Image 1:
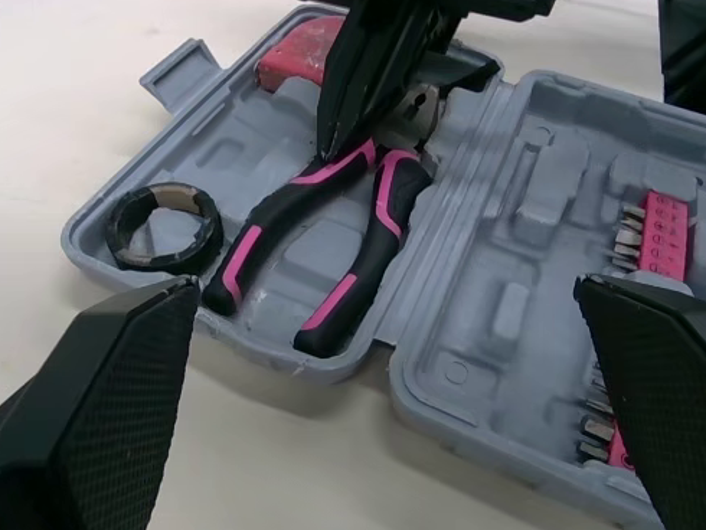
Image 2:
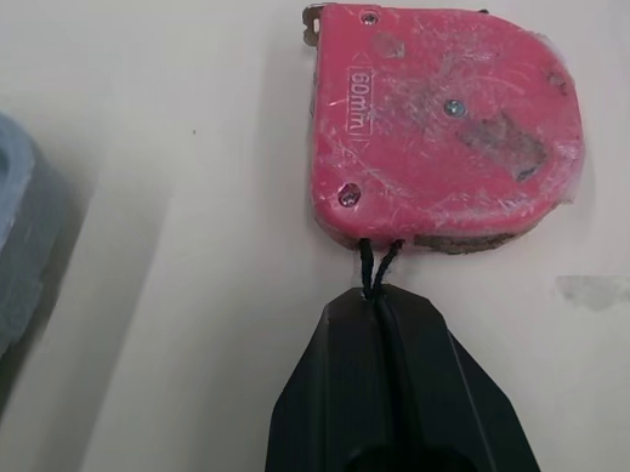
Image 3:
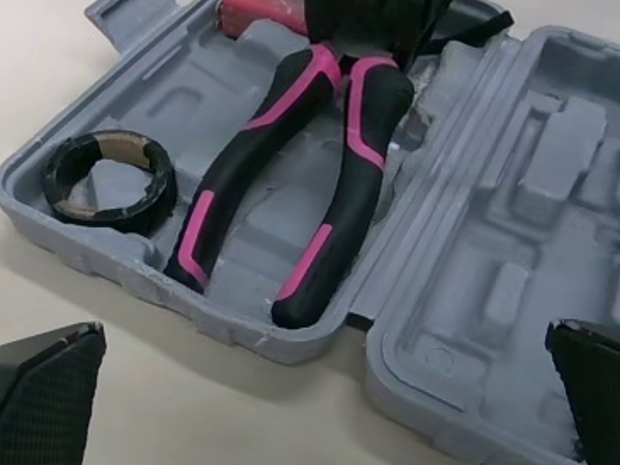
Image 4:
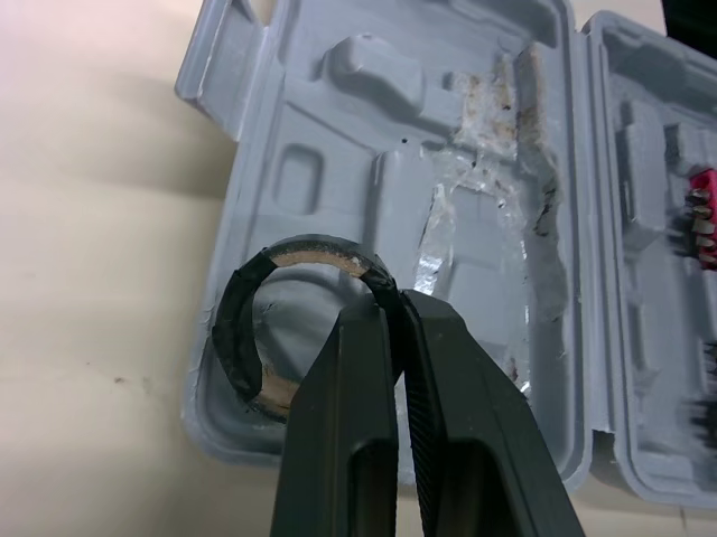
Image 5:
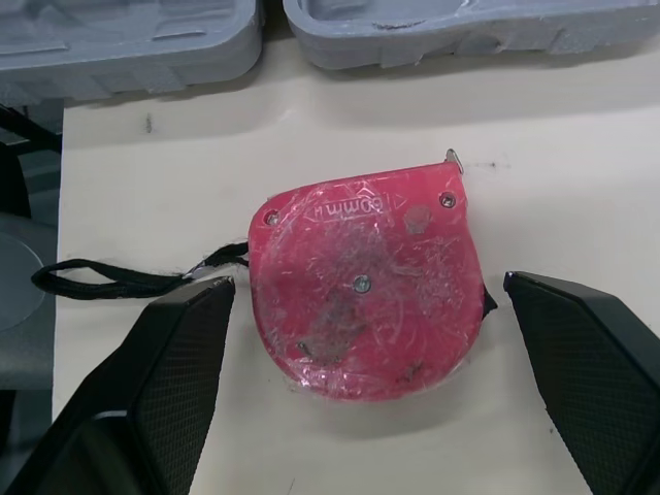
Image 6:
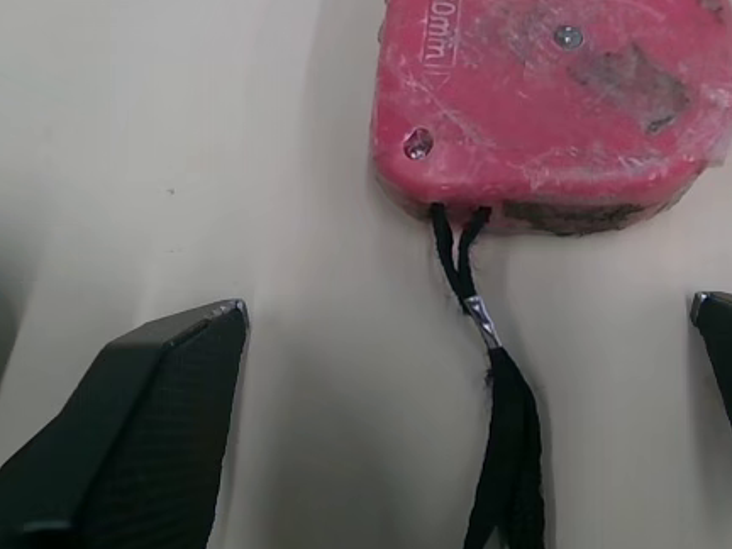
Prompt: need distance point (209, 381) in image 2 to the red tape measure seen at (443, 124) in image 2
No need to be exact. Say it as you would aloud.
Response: three inches

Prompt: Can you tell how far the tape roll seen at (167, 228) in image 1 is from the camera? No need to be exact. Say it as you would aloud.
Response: eight inches

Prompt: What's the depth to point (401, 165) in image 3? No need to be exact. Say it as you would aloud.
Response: nine inches

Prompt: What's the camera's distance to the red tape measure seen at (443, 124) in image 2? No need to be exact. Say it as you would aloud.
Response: four inches

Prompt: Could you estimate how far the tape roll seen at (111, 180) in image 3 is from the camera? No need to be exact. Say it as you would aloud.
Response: eight inches

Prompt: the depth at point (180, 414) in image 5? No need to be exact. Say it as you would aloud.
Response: three inches

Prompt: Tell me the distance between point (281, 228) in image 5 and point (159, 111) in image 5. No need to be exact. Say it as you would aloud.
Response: three inches

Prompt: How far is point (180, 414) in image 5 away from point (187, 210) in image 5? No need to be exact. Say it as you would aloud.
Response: three inches

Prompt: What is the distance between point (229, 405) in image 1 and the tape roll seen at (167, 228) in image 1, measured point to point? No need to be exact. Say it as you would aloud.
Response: three inches

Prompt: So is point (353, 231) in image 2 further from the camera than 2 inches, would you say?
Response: yep

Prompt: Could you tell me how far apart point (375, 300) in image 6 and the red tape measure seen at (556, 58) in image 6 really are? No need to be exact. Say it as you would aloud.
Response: two inches

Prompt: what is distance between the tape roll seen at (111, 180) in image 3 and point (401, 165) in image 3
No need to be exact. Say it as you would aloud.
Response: four inches

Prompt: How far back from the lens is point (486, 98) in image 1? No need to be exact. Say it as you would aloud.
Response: ten inches

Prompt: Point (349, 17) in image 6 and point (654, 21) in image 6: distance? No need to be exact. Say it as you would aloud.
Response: two inches

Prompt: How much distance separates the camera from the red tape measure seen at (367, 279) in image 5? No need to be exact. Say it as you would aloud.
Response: four inches

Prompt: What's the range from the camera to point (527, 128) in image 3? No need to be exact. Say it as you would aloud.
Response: ten inches

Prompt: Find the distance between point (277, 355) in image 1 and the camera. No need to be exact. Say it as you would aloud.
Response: seven inches

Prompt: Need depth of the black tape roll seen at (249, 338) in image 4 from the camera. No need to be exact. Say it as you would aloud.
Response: four inches

